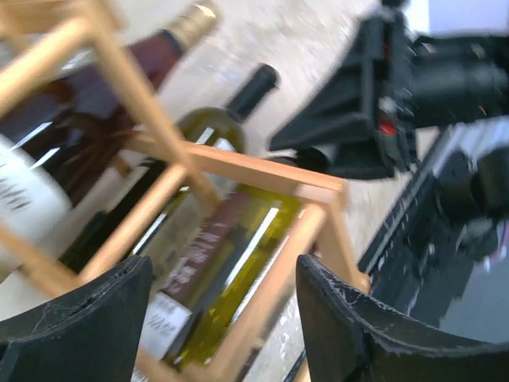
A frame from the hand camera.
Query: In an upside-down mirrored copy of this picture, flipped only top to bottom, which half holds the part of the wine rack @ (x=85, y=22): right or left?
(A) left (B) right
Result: (A) left
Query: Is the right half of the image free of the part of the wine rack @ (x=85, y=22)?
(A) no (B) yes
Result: (B) yes
